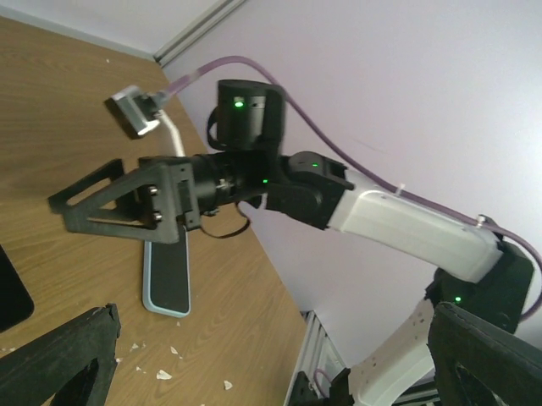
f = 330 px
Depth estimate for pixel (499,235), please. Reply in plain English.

The photo places pixel (499,235) at a depth of 378mm.

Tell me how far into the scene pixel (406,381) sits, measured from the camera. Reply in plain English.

Pixel (406,381) sits 445mm from the camera.

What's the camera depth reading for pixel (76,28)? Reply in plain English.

Pixel (76,28) is at a depth of 558mm.

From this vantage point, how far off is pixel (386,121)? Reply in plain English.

From the viewpoint of this photo, pixel (386,121) is 697mm away.

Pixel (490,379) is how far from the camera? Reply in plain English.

The estimated depth of pixel (490,379) from the camera is 69mm.

